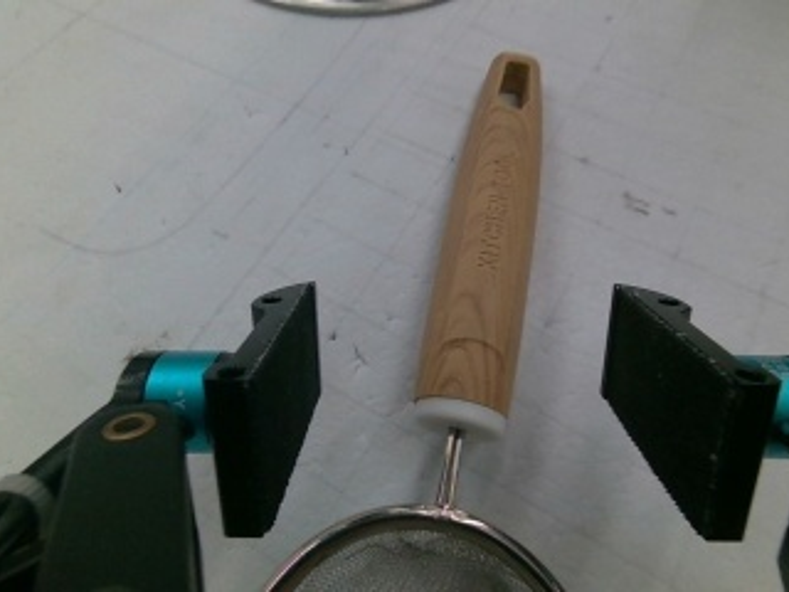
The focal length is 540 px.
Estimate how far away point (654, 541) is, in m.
0.12
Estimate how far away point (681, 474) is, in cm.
7.8
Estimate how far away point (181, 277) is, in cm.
15.0
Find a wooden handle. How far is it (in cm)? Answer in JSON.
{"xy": [472, 339], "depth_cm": 11.8}
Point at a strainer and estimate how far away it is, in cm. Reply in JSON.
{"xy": [403, 548], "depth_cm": 11.7}
